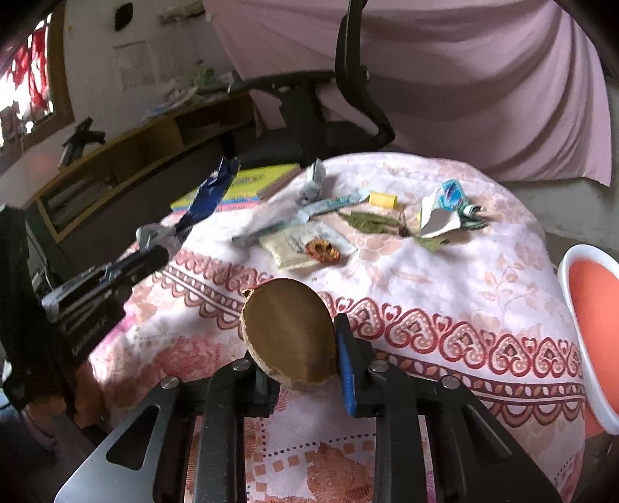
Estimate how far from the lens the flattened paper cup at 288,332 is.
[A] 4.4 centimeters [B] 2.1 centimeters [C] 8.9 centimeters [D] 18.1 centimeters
[C]
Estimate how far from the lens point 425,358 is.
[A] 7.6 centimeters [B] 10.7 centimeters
[B]
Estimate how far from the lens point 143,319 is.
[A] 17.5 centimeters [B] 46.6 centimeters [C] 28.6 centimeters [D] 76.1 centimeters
[A]
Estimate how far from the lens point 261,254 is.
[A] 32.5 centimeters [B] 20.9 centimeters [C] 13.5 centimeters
[B]
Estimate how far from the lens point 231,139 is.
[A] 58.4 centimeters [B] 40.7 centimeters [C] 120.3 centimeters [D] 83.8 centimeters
[C]
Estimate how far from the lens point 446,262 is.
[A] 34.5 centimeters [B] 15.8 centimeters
[B]
